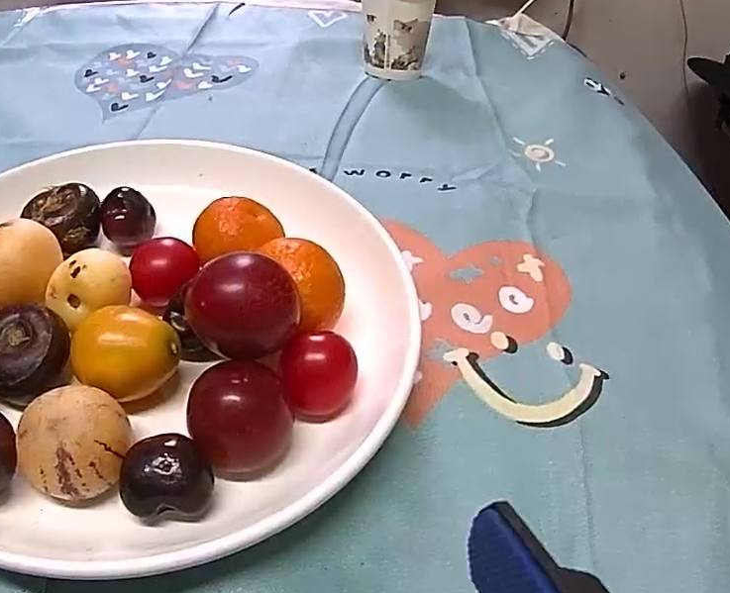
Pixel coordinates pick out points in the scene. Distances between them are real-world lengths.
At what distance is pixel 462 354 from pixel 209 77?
1.154ft

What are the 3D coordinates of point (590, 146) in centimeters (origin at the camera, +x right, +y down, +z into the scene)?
(18.1, -11.6, 44.5)

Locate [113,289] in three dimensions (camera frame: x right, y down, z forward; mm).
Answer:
(-103, -4, 235)

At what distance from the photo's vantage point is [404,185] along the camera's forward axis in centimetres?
38.5

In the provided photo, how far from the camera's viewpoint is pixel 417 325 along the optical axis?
0.245 meters

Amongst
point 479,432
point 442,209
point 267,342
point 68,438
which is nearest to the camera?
point 68,438

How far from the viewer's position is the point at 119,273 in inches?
9.42

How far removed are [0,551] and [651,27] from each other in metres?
1.383

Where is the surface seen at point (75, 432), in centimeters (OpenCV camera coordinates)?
(-9.3, 4.4, 17.8)

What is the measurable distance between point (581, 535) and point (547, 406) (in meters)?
0.062

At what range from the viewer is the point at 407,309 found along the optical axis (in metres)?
0.253

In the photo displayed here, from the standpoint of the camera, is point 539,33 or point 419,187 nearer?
point 419,187

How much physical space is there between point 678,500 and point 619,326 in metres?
0.102

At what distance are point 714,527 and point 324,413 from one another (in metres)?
0.181

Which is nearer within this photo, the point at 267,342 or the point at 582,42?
the point at 267,342

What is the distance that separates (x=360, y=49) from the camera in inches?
22.25

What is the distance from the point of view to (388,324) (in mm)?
256

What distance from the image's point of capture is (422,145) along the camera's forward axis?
0.428 meters

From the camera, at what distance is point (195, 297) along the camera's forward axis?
0.208 metres

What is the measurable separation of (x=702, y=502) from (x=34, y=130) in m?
0.488

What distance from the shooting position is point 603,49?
115.1cm

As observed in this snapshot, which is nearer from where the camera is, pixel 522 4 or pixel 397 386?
pixel 397 386

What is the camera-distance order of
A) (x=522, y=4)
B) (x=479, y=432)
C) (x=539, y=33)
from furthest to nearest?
(x=522, y=4)
(x=539, y=33)
(x=479, y=432)
